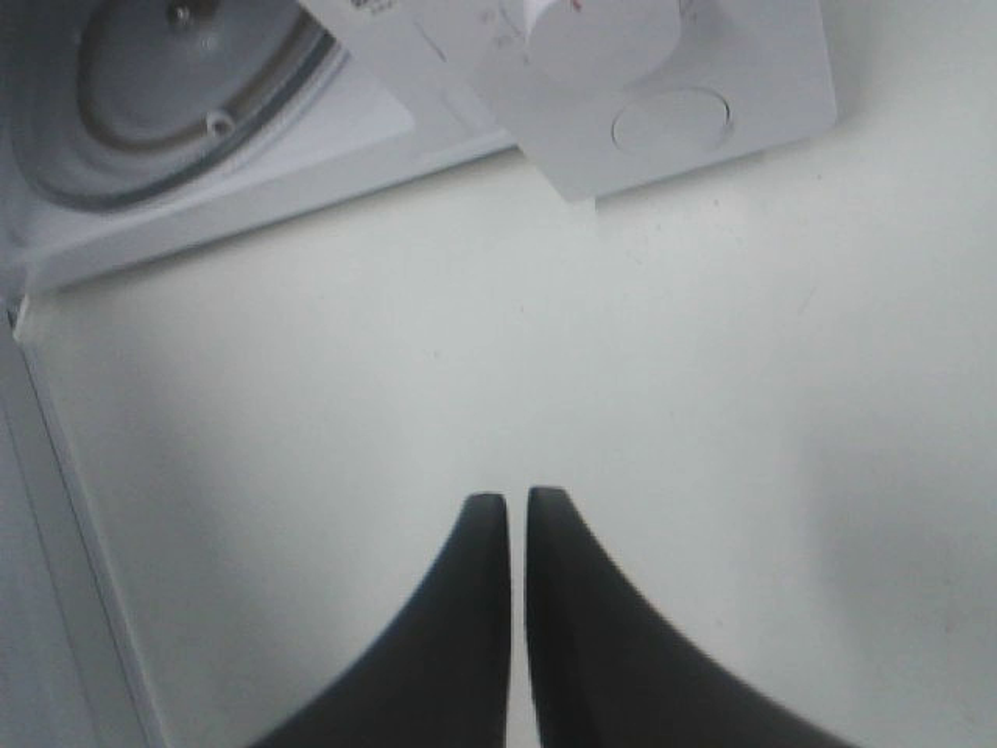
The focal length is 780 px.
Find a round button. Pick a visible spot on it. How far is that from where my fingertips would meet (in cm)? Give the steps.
Where the fingertips would meet: pixel (500, 547), depth ≈ 12.0 cm
Round button: pixel (687, 120), depth ≈ 22.9 cm
Ahead = object depth − fingertip depth = 22.9 − 12.0 = 10.9 cm
Right of the fingertips ≈ 5.5 cm
Down from the fingertips ≈ -9.7 cm
Total distance = √(ahead² + right² + down²) = √(10.9² + 5.5² + (-9.7)²) = 15.6 cm
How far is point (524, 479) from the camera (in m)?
0.267
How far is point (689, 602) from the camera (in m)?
0.230
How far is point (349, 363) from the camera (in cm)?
32.0
